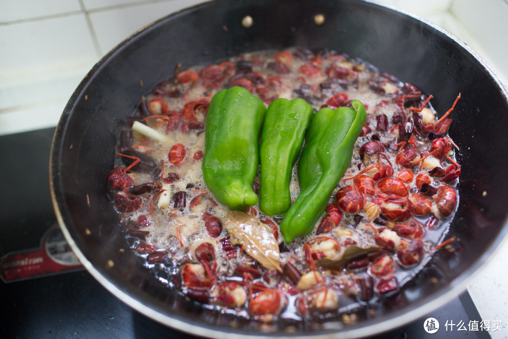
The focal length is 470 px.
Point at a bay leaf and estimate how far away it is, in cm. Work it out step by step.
Position in the image: (254, 238)
Endpoints: (229, 212), (282, 271)
Span in the image = √((282 − 229)² + (271 − 212)²) = 79 px
True span ≈ 5.9 cm
Depth = focal length × true span / span in the image = 470 × 5.9 / 79 = 35.1 cm
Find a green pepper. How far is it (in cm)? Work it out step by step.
Position in the image: (323, 165)
Endpoints: (288, 242), (353, 100)
Span in the image = √((353 − 288)² + (242 − 100)²) = 156 px
True span ≈ 12.1 cm
Depth = focal length × true span / span in the image = 470 × 12.1 / 156 = 36.5 cm
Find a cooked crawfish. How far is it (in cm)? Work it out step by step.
Position in the image: (321, 250)
Endpoints: (304, 253), (340, 247)
Span in the image = √((340 − 304)² + (253 − 247)²) = 36 px
True span ≈ 2.6 cm
Depth = focal length × true span / span in the image = 470 × 2.6 / 36 = 33.9 cm
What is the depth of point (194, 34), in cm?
46.3
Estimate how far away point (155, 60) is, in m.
0.449
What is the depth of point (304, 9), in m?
0.467
